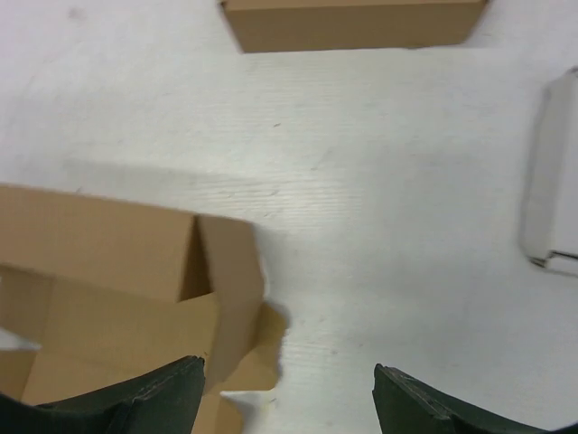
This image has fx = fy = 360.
The surface at (x=264, y=134) is at a depth of 28.4 cm.
In this image, the depth of the pale case at pixel (x=555, y=208) is roughly 22.6 cm.
In this image, the depth of the surface at (x=247, y=268) is roughly 24.5 cm.
Of the surface at (x=369, y=406) and the surface at (x=146, y=211), the shallower in depth is the surface at (x=146, y=211).
The surface at (x=548, y=189) appears at a camera distance of 23.4 cm.
The distance between the lens and the surface at (x=55, y=193) is 20.3 cm.
The distance from the camera to the surface at (x=403, y=83) comes out to 26.7 cm.
